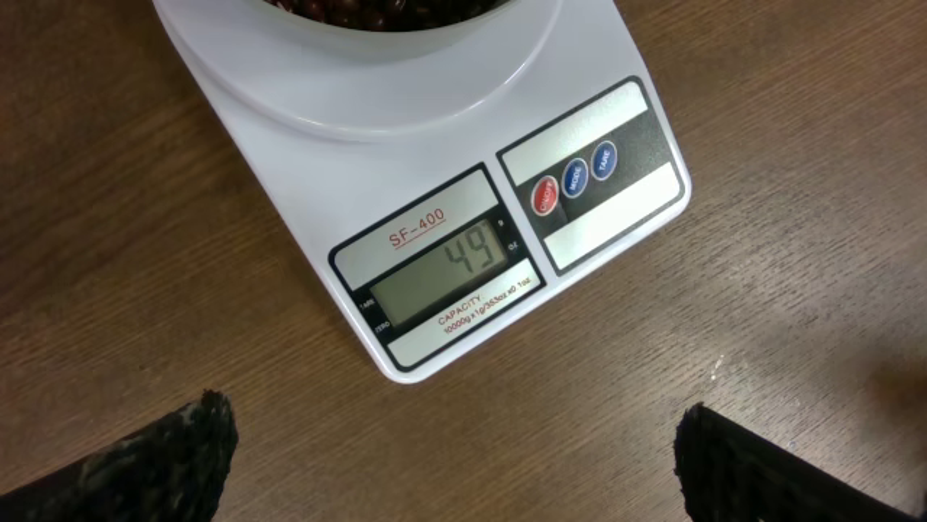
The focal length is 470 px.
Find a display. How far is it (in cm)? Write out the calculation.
Position in the image: (465, 258)
Edges: (381, 306), (497, 239)
Span in pixels = √((497 - 381)² + (306 - 239)²) = 134 px
Real span ≈ 5.1 cm
Depth = focal length · real span / span in pixels = 470 · 5.1 / 134 = 17.9 cm
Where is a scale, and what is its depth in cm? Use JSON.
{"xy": [468, 167], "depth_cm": 17.6}
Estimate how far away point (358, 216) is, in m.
0.170
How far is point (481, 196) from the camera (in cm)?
17.9
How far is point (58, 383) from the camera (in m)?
0.173
